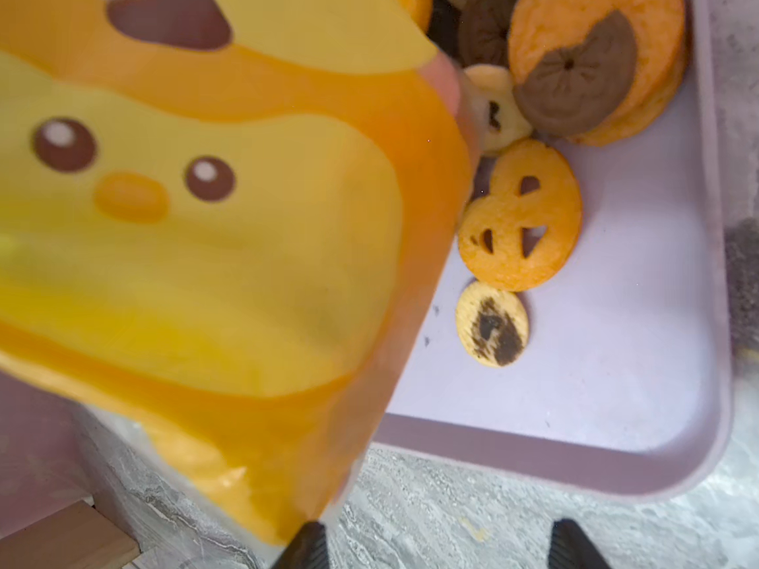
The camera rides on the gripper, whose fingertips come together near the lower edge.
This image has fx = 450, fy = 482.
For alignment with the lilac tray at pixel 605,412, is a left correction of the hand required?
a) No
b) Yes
a
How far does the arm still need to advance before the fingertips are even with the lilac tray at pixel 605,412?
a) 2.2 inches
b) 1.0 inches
a
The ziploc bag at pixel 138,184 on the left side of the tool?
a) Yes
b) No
a
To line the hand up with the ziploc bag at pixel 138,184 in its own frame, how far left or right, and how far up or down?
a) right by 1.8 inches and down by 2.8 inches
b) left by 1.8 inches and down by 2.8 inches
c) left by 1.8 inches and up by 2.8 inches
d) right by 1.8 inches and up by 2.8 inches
c
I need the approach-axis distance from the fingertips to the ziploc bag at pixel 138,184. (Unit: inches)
0.3 inches
